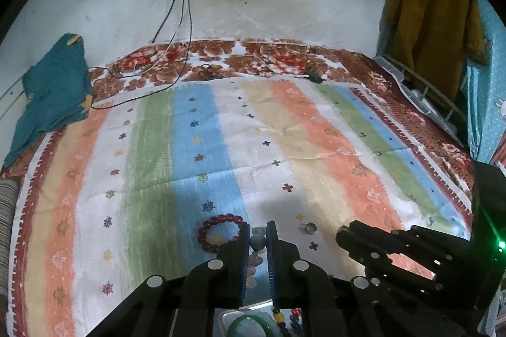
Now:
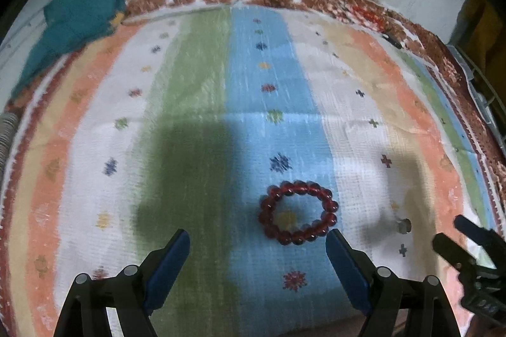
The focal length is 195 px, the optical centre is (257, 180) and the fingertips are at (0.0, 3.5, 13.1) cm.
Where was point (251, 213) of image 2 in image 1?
[194, 238]
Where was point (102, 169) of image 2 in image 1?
[102, 224]
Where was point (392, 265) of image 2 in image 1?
[309, 258]
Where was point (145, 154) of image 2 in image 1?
[128, 212]
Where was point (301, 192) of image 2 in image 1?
[221, 221]
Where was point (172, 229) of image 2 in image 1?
[149, 254]
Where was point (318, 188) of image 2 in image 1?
[232, 216]
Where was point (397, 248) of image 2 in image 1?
[307, 245]
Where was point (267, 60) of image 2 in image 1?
[199, 135]
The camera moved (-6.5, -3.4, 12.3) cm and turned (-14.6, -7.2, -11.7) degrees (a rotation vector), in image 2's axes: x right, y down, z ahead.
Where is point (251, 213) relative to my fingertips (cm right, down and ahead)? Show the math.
Match in image 1: (194, 238)
Lens distortion: too large to triangulate
Depth by eye ≈ 17.9 cm
Right of the camera = (x - centre x) · depth / focal length = (251 - 257) · 17.9 / 195 = -0.6 cm
Down from the camera = (y - centre y) · depth / focal length = (213 - 180) · 17.9 / 195 = 3.0 cm
From the fingertips = (right, down, depth) - fingertips = (-0.6, 3.0, 17.9) - (0.0, 3.5, 13.1) = (-0.6, -0.5, 4.8) cm
Would closing now pinch that exact spot? no
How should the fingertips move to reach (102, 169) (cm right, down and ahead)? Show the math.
Match in image 1: (102, 224)
Lens distortion: too large to triangulate
Depth by eye ≈ 17.0 cm
Right of the camera ≈ -17.6 cm
Down from the camera ≈ -1.3 cm
From the fingertips = (right, down, depth) - fingertips = (-17.6, -1.3, 17.0) - (0.0, 3.5, 13.1) = (-17.6, -4.8, 3.9) cm
Would closing now pinch that exact spot? no
